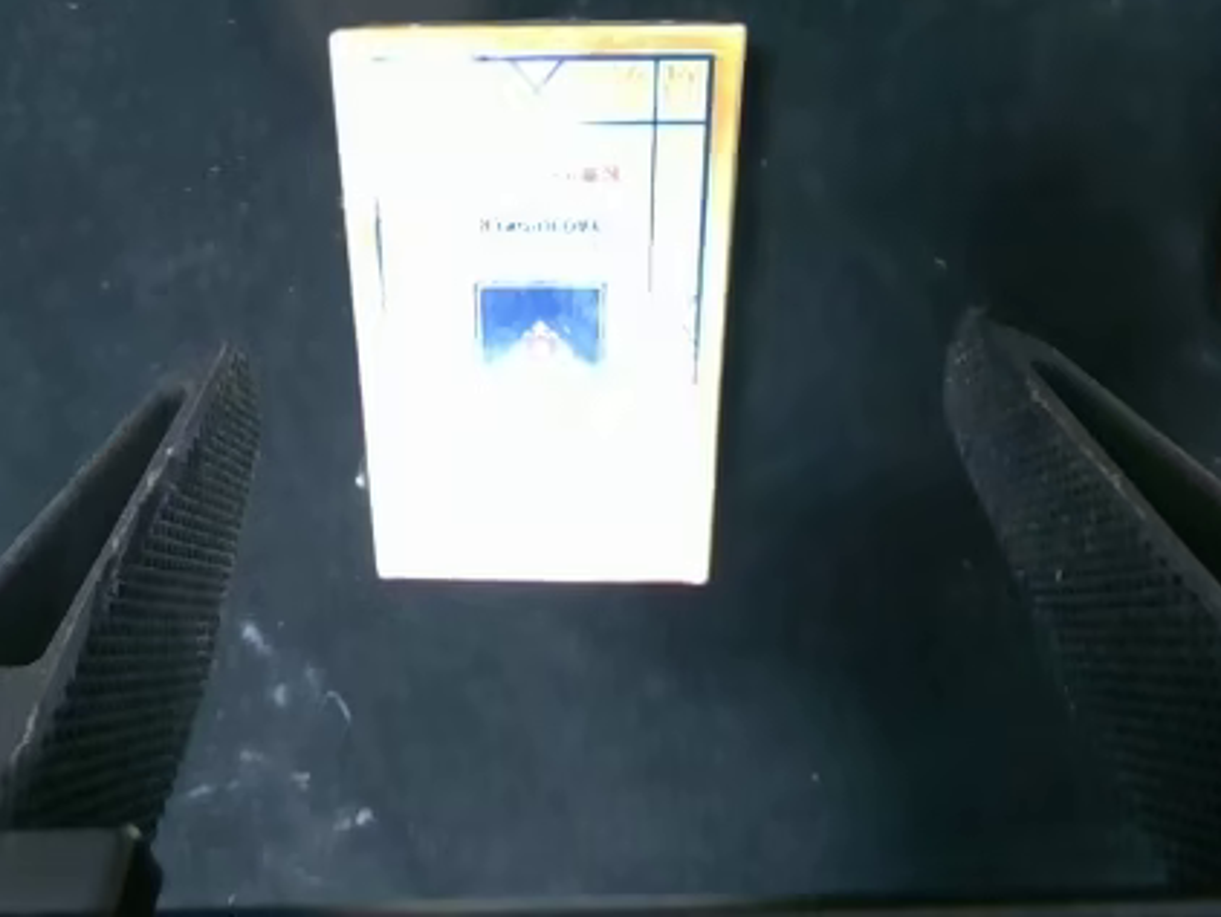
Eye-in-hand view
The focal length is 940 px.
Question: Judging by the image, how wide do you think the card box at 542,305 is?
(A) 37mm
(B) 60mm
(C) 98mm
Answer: B

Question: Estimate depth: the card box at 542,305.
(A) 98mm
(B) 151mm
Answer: B

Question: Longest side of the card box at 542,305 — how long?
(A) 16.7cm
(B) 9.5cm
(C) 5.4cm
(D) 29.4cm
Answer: B

